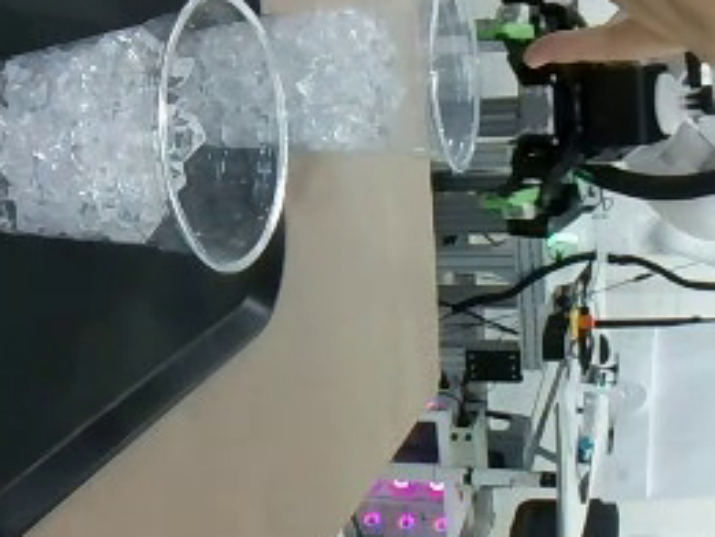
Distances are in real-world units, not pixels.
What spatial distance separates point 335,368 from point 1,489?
37.4cm

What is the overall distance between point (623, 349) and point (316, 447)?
2070mm

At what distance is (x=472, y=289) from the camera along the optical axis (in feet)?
8.624

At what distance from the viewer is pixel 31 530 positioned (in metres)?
0.388

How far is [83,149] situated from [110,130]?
0.012 meters

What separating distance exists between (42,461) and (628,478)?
210.2 centimetres

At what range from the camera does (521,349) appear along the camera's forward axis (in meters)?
2.424

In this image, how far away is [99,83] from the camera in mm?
298

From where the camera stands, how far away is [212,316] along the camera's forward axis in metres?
0.535

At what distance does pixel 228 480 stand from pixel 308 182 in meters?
0.216

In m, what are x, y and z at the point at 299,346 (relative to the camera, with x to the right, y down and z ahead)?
(-0.038, 0.052, 0.658)

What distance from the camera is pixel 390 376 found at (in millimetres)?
838

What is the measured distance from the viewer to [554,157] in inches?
22.65

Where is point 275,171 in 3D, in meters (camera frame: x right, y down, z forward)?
(-0.030, -0.035, 0.358)

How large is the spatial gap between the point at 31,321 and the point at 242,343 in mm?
167

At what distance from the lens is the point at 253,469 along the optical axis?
0.592 meters

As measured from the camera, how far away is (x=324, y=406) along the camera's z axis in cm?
70.3

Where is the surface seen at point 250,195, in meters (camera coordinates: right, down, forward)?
(-0.038, -0.026, 0.355)
